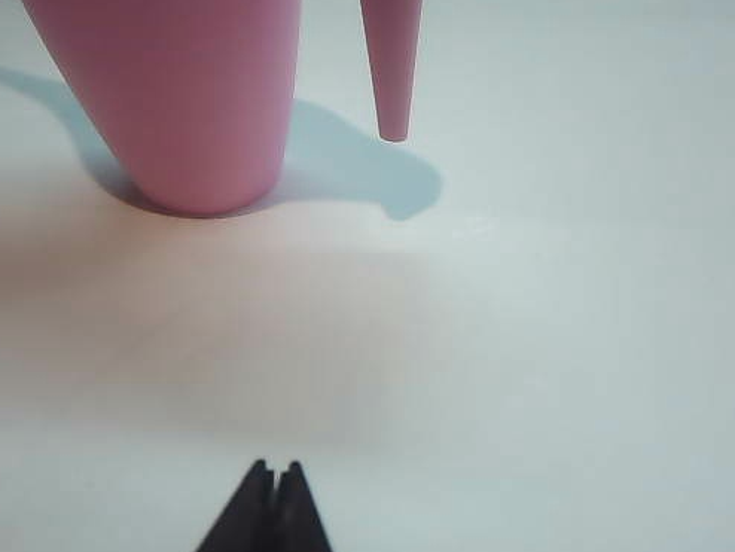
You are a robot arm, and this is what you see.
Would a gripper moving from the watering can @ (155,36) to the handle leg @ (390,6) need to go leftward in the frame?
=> no
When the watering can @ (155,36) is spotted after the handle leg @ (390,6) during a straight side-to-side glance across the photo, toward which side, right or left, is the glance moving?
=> left
